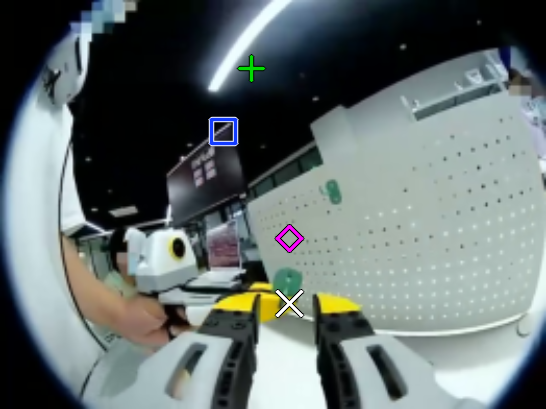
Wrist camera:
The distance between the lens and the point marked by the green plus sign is 163.7cm.
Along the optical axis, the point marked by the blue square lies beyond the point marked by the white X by 59.2cm.
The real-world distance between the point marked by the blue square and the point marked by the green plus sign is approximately 160.6cm.
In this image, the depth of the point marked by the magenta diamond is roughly 43.9cm.
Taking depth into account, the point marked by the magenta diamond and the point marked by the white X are 29.7cm apart.
